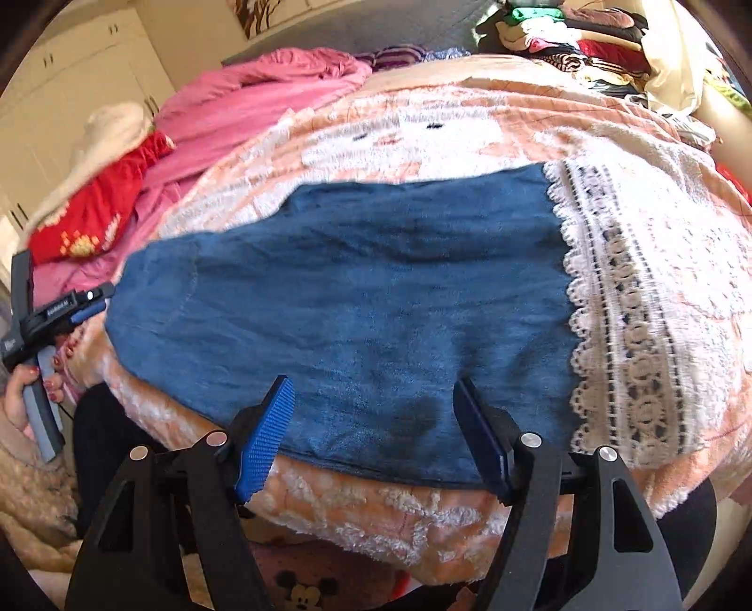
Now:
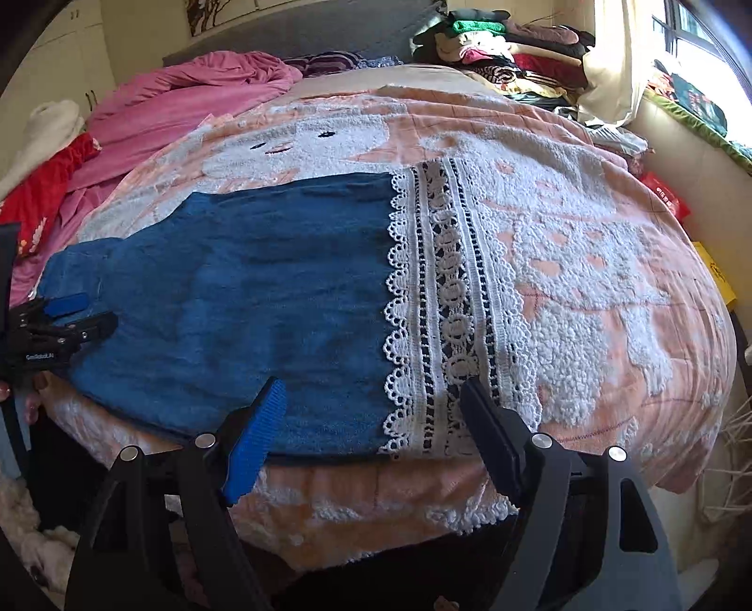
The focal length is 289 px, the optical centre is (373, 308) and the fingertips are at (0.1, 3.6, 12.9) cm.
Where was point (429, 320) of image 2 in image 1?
[612, 327]
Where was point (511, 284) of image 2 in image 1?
[671, 294]
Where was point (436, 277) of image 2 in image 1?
[614, 285]
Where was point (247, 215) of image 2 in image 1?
[385, 209]
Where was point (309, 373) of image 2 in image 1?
[498, 390]
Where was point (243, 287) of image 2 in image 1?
[398, 290]
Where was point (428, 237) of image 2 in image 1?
[599, 244]
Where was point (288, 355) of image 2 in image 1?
[473, 371]
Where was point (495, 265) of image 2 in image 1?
[661, 277]
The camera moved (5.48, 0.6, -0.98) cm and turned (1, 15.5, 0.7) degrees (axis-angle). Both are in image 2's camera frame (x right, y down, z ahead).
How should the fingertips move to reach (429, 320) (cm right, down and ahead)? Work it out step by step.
In image 1: (612, 327)
Lens distortion: too large to triangulate
Depth ≈ 13.4 cm
Right of the camera = (x − centre x) × depth / focal length = (429 − 373) × 13.4 / 289 = 2.6 cm
Down from the camera = (y − centre y) × depth / focal length = (320 − 308) × 13.4 / 289 = 0.6 cm
Offset = (right, down, depth) − fingertips = (2.6, 0.6, 13.4) − (0.1, 3.6, 12.9) = (2.5, -3.0, 0.5) cm
Would the fingertips close on that exact spot? no
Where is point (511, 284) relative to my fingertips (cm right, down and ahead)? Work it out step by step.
In image 1: (671, 294)
Lens distortion: too large to triangulate
Depth ≈ 13.7 cm
Right of the camera ≈ 7.2 cm
Down from the camera ≈ -1.3 cm
Offset = (right, down, depth) − fingertips = (7.2, -1.3, 13.7) − (0.1, 3.6, 12.9) = (7.1, -4.9, 0.8) cm
Would the fingertips close on that exact spot? no
